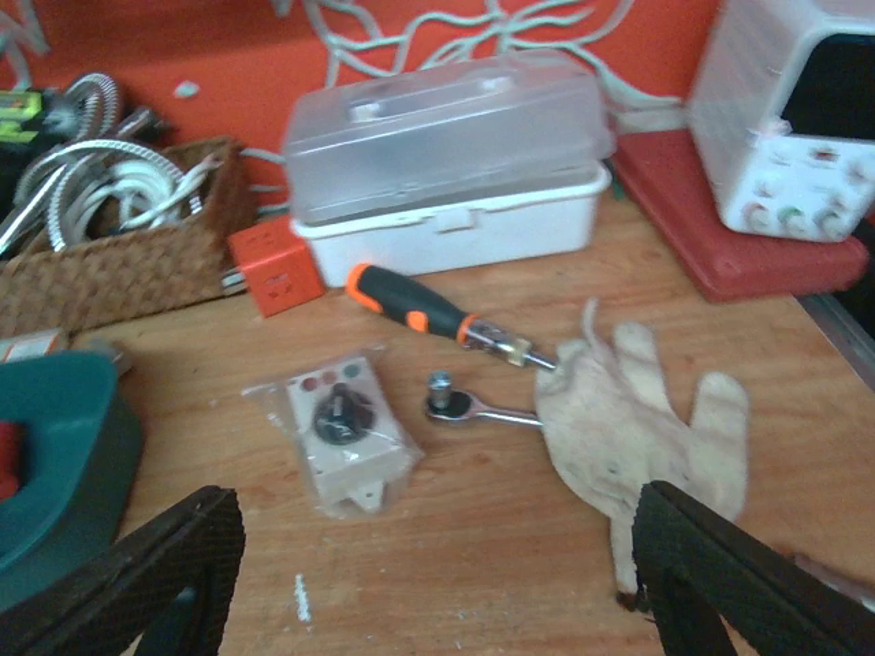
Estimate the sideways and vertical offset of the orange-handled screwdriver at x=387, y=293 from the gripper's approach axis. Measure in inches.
Move 1.7 in to the left and 3.8 in down.
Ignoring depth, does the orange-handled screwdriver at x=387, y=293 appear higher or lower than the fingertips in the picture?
The orange-handled screwdriver at x=387, y=293 is higher in the picture.
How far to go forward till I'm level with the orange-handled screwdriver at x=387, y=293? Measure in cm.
32.3 cm forward.
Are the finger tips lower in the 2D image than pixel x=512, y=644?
No.
